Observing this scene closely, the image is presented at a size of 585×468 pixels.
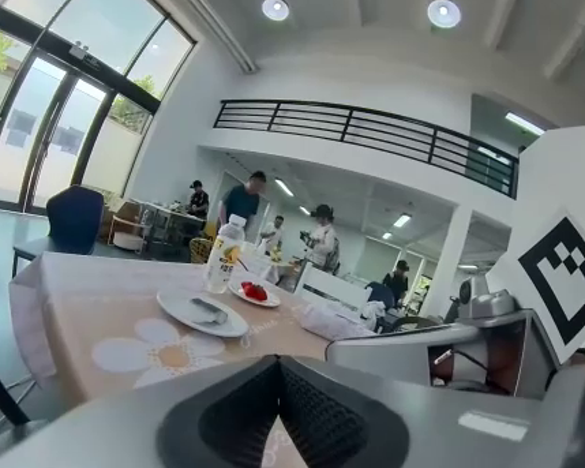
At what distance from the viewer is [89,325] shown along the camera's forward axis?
0.171 metres

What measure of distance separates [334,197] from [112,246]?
4.619m

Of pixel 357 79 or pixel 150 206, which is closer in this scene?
pixel 150 206

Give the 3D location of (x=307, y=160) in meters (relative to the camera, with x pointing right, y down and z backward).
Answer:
(0.270, -1.304, -3.588)

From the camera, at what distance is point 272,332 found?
0.384m

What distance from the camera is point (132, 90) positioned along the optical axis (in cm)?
275.5

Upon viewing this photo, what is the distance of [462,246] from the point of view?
2.636 meters

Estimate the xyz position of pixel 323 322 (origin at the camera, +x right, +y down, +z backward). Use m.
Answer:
(0.075, 0.204, -0.448)

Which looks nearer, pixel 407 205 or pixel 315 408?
pixel 315 408

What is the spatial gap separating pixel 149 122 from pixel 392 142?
4.520 metres

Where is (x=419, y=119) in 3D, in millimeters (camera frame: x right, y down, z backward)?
(2208, -2027, -3135)

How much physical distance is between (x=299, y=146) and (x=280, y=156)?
0.391m

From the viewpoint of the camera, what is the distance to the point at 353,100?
3.532 metres

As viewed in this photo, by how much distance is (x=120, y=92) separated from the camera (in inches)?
100.88

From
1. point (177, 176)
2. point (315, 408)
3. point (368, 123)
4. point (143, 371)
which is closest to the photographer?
point (315, 408)

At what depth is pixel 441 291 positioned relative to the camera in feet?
8.531

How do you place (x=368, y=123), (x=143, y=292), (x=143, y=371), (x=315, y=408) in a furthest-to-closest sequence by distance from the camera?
(x=368, y=123)
(x=143, y=292)
(x=143, y=371)
(x=315, y=408)

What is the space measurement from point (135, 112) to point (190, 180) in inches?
72.69

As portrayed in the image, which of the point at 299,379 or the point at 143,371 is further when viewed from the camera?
the point at 143,371

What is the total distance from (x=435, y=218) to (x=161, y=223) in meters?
5.048

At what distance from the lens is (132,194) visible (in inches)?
127.40

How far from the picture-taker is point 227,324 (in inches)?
12.94

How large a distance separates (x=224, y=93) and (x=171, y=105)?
1.557 m
